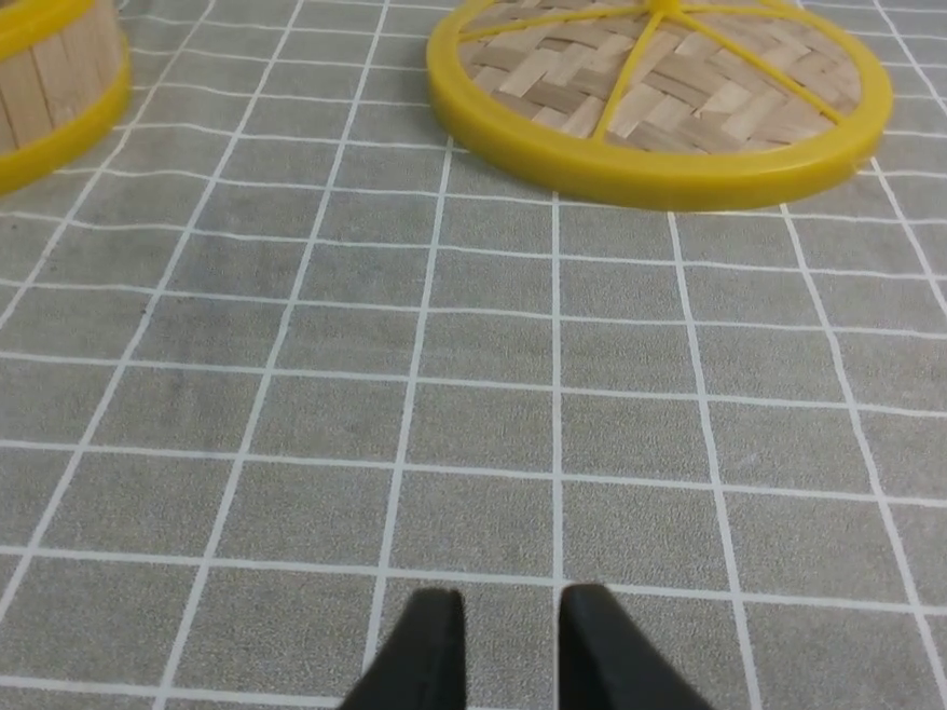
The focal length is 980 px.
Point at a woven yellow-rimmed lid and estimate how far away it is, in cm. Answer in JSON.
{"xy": [661, 104], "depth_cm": 43.4}
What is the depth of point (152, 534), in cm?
27.8
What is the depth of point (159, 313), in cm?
35.2
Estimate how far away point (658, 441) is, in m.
0.313
